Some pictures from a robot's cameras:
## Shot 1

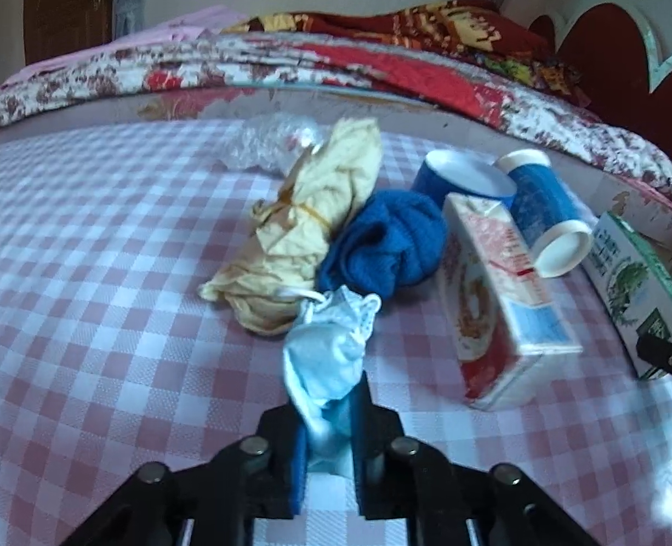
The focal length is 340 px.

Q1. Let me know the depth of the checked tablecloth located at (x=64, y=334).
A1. 0.135 m

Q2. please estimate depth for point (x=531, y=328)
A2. 0.114 m

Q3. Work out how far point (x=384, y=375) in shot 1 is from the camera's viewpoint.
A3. 0.148 m

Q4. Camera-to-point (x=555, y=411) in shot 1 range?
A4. 0.138 m

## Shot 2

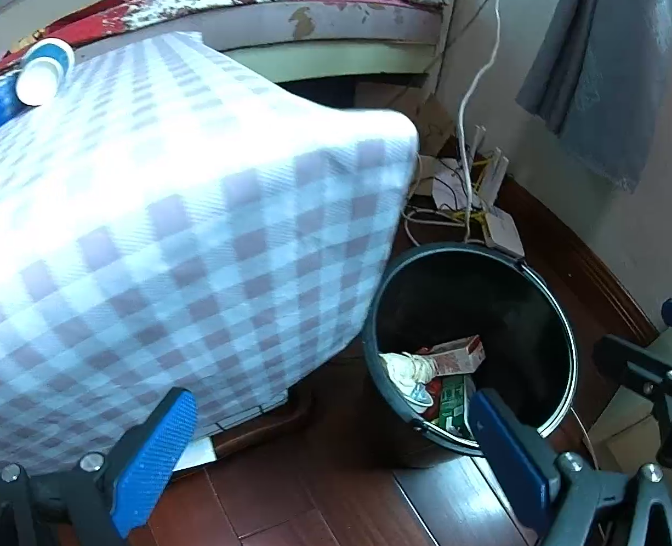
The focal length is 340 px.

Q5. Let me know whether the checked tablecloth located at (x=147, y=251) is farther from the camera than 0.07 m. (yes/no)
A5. Yes

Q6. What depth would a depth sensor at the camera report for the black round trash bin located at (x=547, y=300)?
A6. 0.331 m

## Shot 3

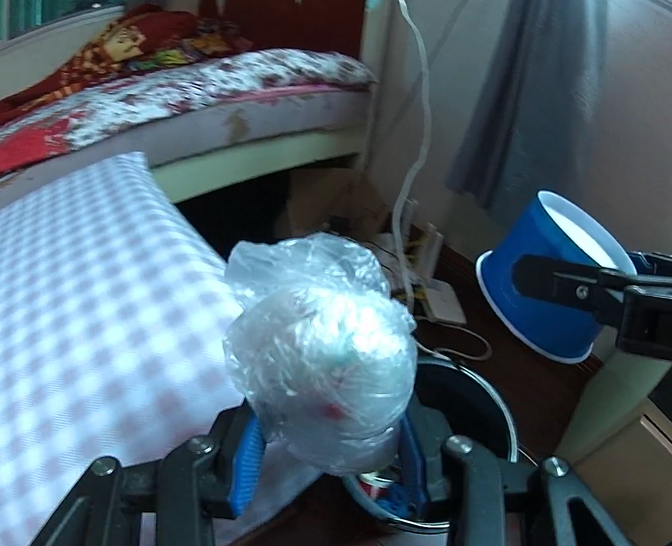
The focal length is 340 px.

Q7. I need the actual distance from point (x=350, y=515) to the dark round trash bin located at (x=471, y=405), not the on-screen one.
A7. 0.276 m

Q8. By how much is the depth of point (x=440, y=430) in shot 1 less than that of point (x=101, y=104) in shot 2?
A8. 0.032 m

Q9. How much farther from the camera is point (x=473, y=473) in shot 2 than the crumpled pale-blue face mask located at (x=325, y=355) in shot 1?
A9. 0.320 m

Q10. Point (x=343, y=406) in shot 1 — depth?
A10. 0.092 m

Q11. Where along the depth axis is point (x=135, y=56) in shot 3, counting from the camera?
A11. 0.952 m

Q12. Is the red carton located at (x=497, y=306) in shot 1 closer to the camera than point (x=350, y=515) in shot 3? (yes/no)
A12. Yes

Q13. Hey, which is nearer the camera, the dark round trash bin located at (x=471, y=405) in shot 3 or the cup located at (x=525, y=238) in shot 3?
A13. The cup

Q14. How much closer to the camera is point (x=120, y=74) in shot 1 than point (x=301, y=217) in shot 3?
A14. 0.651 m

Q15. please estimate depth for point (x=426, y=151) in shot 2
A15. 0.817 m

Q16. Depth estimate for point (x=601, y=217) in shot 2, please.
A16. 0.612 m

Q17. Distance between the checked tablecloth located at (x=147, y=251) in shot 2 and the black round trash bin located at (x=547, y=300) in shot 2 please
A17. 0.386 m

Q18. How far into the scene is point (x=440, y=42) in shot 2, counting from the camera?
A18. 0.772 m

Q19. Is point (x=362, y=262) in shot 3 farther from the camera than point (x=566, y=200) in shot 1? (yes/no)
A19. No

